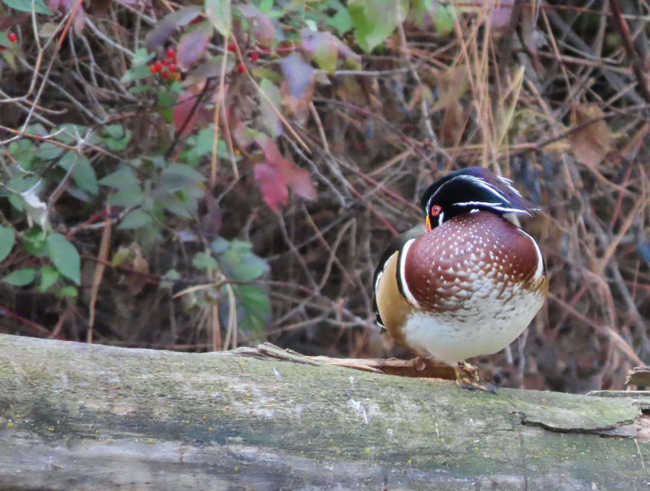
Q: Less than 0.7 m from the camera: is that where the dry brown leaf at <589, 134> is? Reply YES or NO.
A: NO
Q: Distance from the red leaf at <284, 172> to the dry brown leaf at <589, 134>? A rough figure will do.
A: Approx. 0.41 m
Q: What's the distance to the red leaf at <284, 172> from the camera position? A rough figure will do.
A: Approx. 1.04 m
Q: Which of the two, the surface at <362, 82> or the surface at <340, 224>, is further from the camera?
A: The surface at <340, 224>
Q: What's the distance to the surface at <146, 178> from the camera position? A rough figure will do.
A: Approx. 1.12 m
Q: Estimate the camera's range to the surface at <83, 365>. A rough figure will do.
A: Approx. 0.76 m
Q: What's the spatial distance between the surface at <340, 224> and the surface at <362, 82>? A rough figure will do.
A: Approx. 0.29 m
